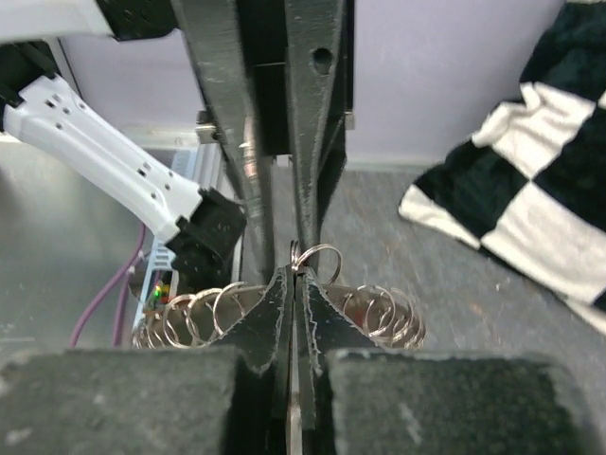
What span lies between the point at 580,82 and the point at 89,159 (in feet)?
1.886

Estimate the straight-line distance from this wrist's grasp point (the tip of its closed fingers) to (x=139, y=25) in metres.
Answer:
0.199

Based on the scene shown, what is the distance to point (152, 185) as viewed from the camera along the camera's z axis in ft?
1.394

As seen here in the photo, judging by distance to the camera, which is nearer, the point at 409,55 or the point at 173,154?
the point at 409,55

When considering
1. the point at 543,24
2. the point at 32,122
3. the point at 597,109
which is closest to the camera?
the point at 32,122

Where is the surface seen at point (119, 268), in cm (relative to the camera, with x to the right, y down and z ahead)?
(-25.4, 5.7, 56.3)

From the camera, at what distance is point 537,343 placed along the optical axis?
21.75 inches

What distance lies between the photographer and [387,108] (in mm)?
724

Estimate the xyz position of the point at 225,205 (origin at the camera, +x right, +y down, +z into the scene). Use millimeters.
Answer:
(-89, -26, 472)

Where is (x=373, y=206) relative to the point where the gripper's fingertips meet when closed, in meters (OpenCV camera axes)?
(0.119, -0.052, 0.526)

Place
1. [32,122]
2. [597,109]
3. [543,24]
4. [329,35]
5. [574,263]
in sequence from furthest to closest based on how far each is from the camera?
[543,24], [574,263], [597,109], [32,122], [329,35]

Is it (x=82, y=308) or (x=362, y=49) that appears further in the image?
(x=362, y=49)

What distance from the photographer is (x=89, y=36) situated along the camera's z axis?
61.2cm

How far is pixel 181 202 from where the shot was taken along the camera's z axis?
1.439 feet

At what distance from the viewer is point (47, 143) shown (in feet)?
1.280

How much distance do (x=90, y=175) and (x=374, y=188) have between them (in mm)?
445

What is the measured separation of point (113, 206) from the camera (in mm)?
625

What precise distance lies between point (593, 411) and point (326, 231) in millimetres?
413

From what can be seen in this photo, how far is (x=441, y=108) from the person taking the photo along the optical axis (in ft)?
2.379

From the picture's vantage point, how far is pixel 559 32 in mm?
550

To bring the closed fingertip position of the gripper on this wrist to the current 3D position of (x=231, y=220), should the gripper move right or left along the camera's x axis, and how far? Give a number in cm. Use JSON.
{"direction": "left", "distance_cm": 8.0}

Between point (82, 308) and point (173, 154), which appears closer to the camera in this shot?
point (82, 308)

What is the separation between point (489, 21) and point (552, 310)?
1.420 ft

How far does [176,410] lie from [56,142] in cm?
43.5

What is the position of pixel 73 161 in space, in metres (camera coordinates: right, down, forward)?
(-0.228, -0.065, 0.403)

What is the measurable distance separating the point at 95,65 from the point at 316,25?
0.635 metres

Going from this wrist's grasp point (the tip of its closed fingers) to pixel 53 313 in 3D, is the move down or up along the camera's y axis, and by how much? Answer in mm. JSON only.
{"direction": "down", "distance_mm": 92}
